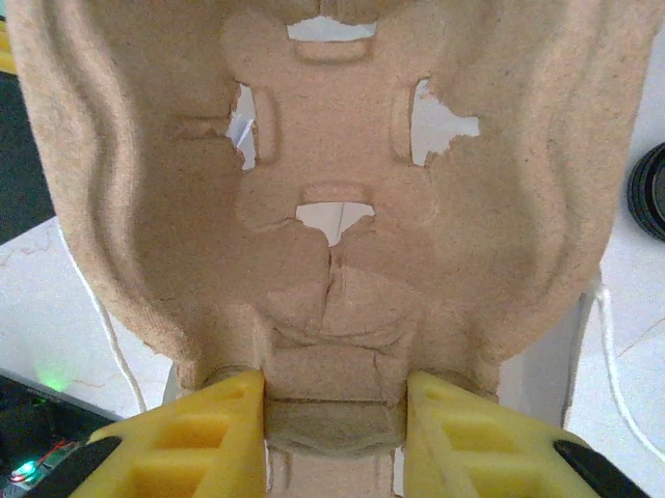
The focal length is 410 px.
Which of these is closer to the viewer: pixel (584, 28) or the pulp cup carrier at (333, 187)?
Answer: Pixel (584, 28).
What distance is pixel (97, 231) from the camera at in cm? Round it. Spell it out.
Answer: Eight centimetres.
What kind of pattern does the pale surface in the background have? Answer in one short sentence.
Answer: It has a marble-like pattern with thin brownish veins.
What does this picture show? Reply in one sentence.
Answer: A gripper with two yellow fingers holds a brown molded-pulp cup carrier above a pale, marble-look surface, with cables and some electronics around it.
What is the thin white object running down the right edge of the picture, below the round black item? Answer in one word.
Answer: Cable
